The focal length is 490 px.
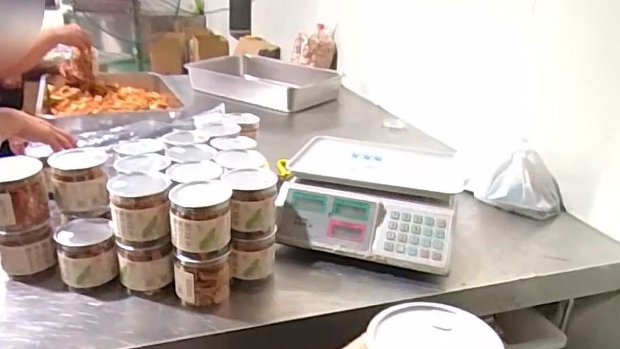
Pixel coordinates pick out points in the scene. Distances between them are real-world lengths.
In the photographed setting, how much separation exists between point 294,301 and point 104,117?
81.0cm

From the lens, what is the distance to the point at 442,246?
81.4cm

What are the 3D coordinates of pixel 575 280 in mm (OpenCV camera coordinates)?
(484, 194, 888)

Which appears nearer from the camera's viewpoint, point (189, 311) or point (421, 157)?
point (189, 311)

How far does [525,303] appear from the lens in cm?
86.2

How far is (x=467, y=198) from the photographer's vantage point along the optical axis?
1.14m

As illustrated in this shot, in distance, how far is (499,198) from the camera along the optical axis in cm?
107.8

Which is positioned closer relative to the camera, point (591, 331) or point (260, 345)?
point (260, 345)

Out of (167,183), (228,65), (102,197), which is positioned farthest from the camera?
(228,65)

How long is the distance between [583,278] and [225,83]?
4.410 feet

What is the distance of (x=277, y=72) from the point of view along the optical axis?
208.2 centimetres

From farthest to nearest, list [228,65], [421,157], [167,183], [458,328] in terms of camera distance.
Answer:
[228,65], [421,157], [167,183], [458,328]

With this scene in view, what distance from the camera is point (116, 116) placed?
128.9 centimetres

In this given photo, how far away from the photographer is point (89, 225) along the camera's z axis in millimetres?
767

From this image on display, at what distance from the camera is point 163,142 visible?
2.907 feet

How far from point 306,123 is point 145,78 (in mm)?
577

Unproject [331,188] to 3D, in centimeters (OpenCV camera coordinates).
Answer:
(4.1, 2.6, 92.8)

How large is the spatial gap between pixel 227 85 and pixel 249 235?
1158 mm

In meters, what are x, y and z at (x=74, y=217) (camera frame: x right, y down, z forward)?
(-0.381, 0.070, 0.787)

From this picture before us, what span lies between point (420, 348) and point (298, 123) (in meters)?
1.46

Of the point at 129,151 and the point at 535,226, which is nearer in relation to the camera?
the point at 129,151

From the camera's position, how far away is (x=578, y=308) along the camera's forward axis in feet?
3.66

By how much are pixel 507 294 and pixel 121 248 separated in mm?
642
